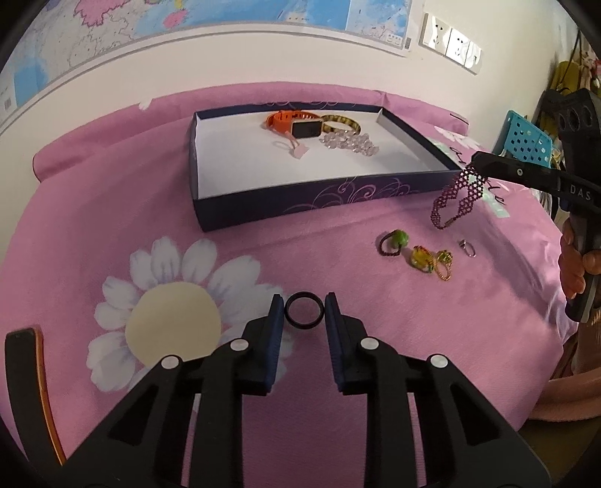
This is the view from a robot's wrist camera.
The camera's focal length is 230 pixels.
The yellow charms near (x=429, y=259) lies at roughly 161 mm from the camera.
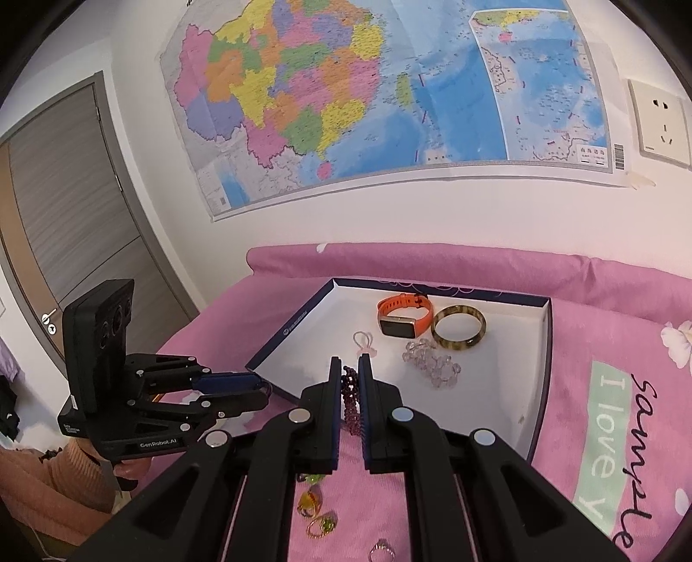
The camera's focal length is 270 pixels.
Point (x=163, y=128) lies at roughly 596 mm from the camera.
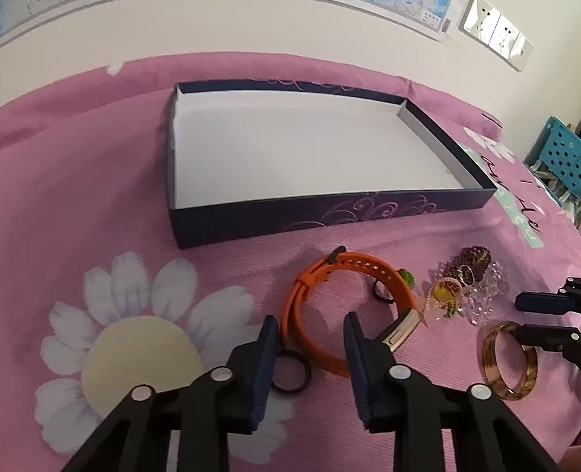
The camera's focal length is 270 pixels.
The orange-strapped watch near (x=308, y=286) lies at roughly 141 mm from the camera.
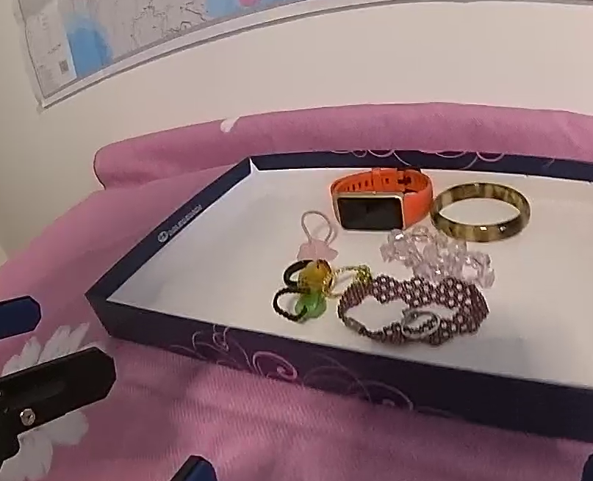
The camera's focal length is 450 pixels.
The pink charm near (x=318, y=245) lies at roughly 272 mm from the camera.
